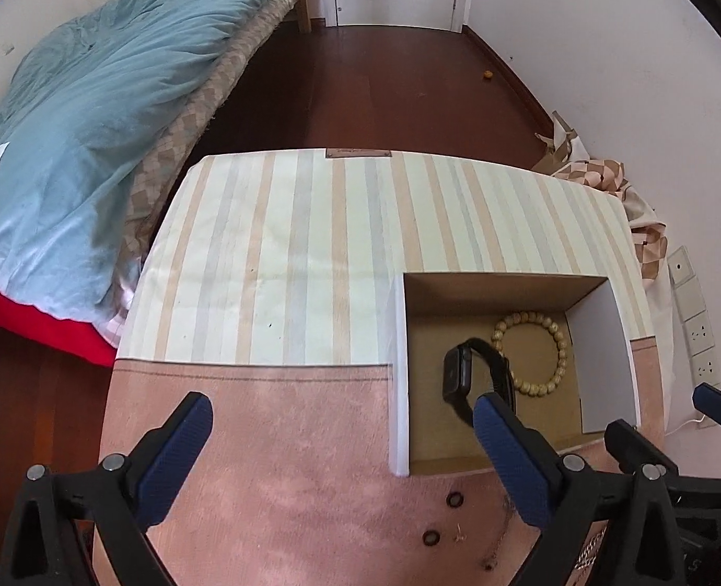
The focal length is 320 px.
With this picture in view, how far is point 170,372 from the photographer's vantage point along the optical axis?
0.764 feet

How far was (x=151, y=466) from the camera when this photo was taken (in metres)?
0.06

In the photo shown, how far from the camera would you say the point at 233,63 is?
52.7cm

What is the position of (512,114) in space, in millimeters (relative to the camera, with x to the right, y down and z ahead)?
(686, -792, 1146)

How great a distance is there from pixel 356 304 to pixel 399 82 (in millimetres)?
1364

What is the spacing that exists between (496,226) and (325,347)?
206mm

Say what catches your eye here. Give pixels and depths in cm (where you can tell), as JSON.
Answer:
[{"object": "open cardboard box", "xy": [398, 364], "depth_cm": 17.0}, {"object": "wooden bead bracelet", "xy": [542, 354]}, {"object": "striped cloth", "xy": [286, 239], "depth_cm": 29.0}, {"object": "blue quilt", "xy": [77, 119]}, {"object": "pink cloth", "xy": [260, 417], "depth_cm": 22.1}, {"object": "black smartwatch", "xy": [458, 375], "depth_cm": 20.5}]

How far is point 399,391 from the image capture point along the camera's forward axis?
164 millimetres

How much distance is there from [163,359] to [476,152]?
1113 mm

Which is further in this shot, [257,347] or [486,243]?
[486,243]

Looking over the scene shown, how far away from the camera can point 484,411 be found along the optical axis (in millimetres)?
101

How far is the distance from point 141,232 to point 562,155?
98.1 centimetres

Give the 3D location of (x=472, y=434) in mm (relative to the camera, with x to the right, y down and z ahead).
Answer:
(86, 107, 216)

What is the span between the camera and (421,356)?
24.1 cm

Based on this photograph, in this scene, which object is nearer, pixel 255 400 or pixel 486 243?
pixel 255 400

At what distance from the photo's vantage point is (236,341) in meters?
0.25

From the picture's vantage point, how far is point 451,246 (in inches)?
11.37

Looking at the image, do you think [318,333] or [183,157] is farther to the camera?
[183,157]
